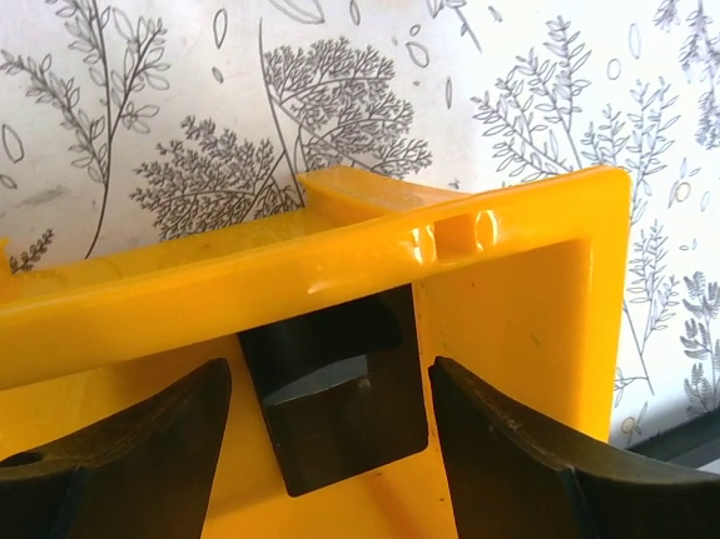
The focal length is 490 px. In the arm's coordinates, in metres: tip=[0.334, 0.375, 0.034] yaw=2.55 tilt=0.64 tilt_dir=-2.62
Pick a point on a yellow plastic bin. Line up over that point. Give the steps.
Yellow plastic bin: pixel (271, 538)
Spot straight below the gripper: (321, 361)
Error right in the picture ≈ -0.019 m
Error up in the picture ≈ -0.055 m
Picture right, in the arm's axes = (cos(yaw), sin(yaw)) = (cos(2.55), sin(2.55)) = (-0.830, 0.558)
Picture up, in the arm's axes = (-sin(yaw), cos(yaw)) = (-0.558, -0.830)
Move = error right * picture right + error up * picture up = -0.019 * (-0.830, 0.558) + (-0.055) * (-0.558, -0.830) = (0.046, 0.035) m
Target = tip + move = (0.334, 0.375) + (0.046, 0.035) = (0.380, 0.410) m
Distance to move = sqrt(0.046^2 + 0.035^2) = 0.058 m
Lined up before the move (within 0.02 m)? 0.058 >= 0.02, so no
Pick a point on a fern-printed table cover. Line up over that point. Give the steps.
Fern-printed table cover: pixel (103, 125)
Spot straight below the gripper: (321, 361)
Error right in the picture ≈ -0.055 m
Error up in the picture ≈ 0.070 m
Picture right, in the arm's axes = (cos(yaw), sin(yaw)) = (cos(2.55), sin(2.55)) = (-0.830, 0.558)
Picture up, in the arm's axes = (-sin(yaw), cos(yaw)) = (-0.558, -0.830)
Move = error right * picture right + error up * picture up = -0.055 * (-0.830, 0.558) + 0.070 * (-0.558, -0.830) = (0.007, -0.089) m
Target = tip + move = (0.334, 0.375) + (0.007, -0.089) = (0.341, 0.286) m
Distance to move = sqrt(0.007^2 + (-0.089)^2) = 0.089 m
Lined up before the move (within 0.02 m)? 0.089 >= 0.02, so no
